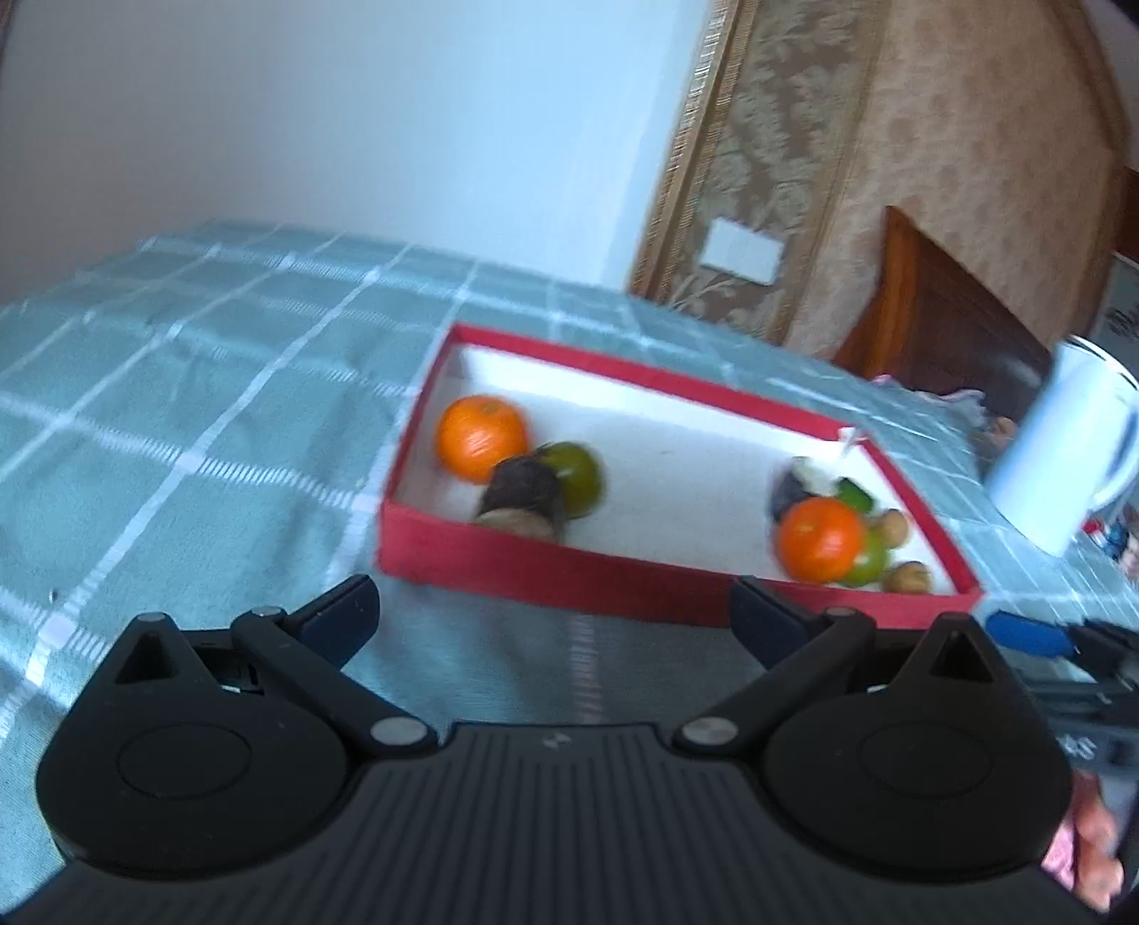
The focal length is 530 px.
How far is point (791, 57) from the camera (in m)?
0.69
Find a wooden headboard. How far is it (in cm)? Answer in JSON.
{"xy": [931, 329], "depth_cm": 110.5}
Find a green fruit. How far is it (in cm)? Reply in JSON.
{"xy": [575, 464], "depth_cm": 22.4}
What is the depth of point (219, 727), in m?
0.05
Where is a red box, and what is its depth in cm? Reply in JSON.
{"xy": [694, 454], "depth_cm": 32.6}
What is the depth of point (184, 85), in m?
0.53
